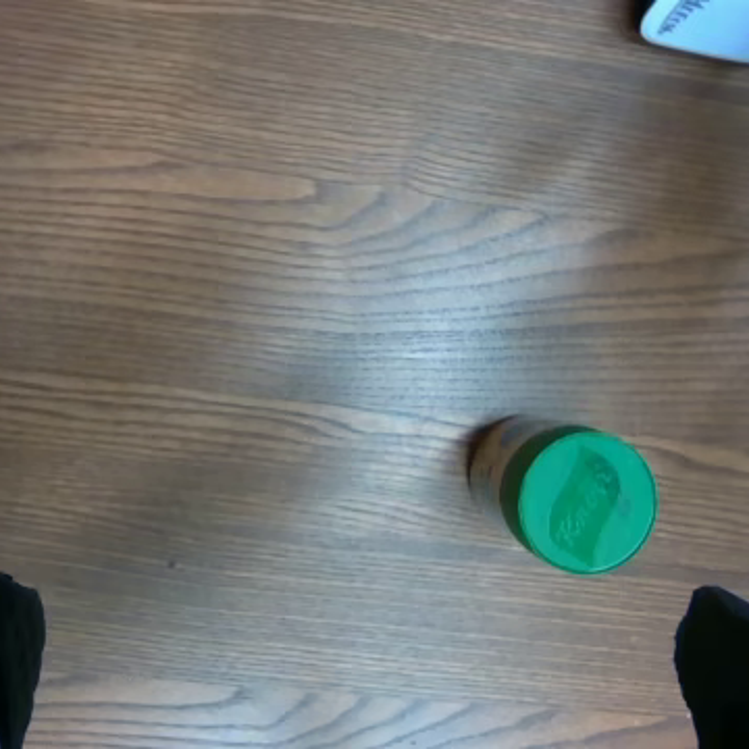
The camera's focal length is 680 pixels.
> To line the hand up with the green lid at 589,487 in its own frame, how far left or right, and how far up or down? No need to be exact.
Right 11 centimetres and down 11 centimetres
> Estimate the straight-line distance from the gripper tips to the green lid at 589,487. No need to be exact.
Approximately 23 centimetres
